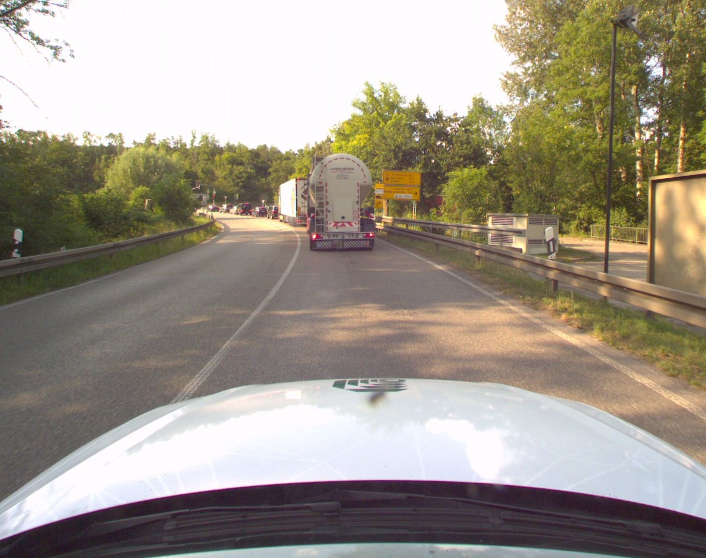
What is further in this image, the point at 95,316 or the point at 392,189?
the point at 392,189

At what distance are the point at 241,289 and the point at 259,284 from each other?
74 cm

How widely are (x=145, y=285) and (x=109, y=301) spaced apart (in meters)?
1.72

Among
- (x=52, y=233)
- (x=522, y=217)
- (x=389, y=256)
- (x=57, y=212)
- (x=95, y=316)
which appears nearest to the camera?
(x=95, y=316)

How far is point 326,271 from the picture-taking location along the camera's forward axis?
11.5 meters

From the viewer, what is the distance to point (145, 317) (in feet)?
22.8

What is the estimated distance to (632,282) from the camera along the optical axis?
5.42 meters

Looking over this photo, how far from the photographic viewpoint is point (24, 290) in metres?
8.92

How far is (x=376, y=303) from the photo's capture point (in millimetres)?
7581

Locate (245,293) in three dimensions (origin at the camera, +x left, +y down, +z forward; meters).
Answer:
(2.04, 0.24, 8.75)

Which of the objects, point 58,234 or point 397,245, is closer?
point 58,234

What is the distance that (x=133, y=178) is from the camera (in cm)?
5487

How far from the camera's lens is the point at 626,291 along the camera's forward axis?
18.3 ft

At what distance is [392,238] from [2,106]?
1789cm

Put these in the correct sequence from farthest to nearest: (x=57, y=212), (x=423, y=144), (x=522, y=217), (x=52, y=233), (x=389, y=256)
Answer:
(x=423, y=144)
(x=522, y=217)
(x=389, y=256)
(x=57, y=212)
(x=52, y=233)

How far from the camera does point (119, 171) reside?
55.2 meters

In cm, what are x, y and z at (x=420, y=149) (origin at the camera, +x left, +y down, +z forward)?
(-589, -1091, 3669)

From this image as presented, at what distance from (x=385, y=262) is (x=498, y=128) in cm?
3662

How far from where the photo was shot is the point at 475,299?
782 centimetres

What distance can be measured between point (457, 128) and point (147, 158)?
135 feet

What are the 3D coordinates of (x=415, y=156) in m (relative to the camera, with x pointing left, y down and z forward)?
(-5.41, -10.24, 36.57)

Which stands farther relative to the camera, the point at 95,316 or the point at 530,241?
the point at 530,241

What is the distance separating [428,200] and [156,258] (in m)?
29.7
